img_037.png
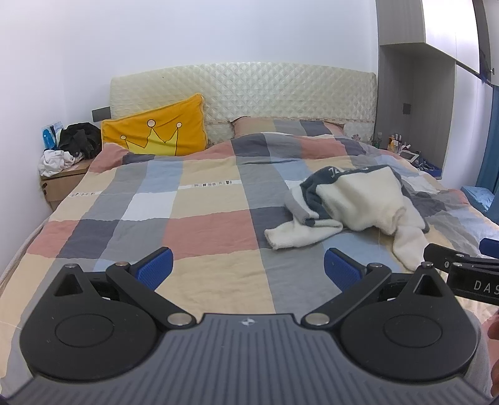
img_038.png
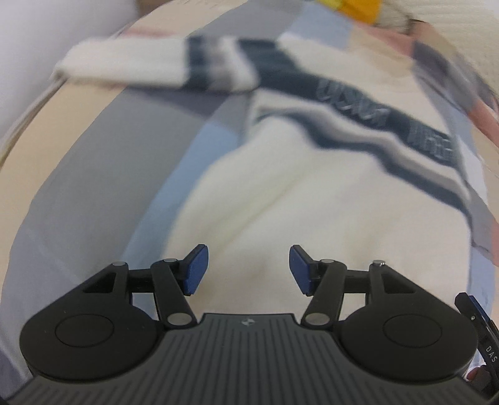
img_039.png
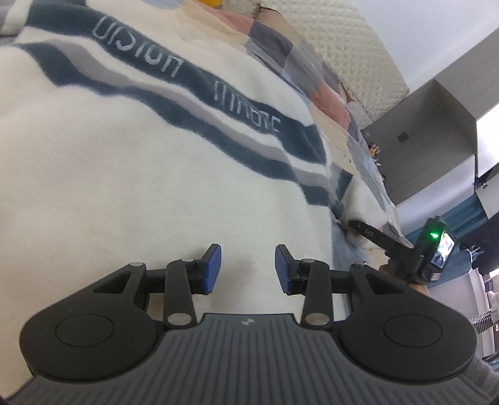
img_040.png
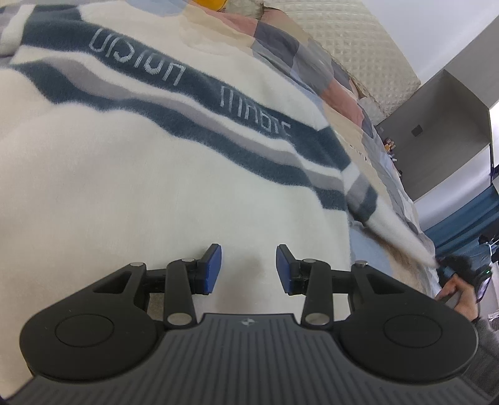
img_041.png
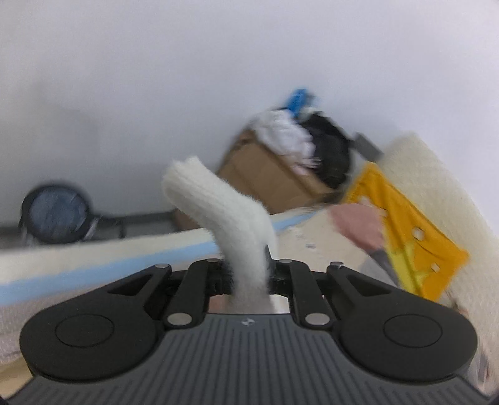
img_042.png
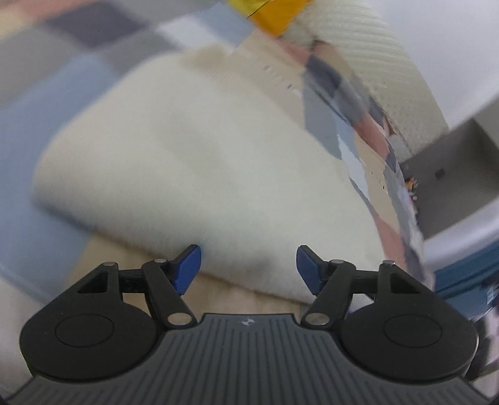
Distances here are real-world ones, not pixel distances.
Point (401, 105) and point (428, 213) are 0.9 m apart.
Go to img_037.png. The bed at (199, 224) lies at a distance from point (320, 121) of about 1.1 m.
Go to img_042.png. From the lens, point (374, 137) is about 0.9 m away.
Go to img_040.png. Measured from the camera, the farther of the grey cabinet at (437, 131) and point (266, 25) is the grey cabinet at (437, 131).
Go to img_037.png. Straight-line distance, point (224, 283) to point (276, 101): 1.2 m.
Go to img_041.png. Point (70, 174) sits 0.6 m from the camera.
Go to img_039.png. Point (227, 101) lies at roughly 0.3 m from the camera.
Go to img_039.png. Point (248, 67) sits 0.4 m from the camera.
